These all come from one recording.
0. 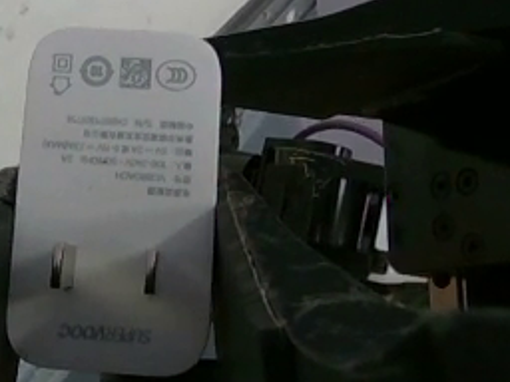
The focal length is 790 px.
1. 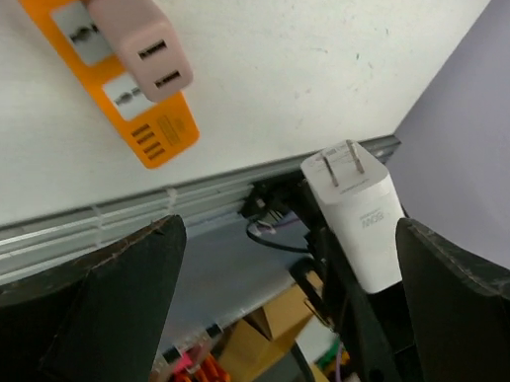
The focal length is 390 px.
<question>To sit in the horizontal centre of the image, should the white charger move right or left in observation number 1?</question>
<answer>left</answer>
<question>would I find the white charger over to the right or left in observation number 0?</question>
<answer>left</answer>
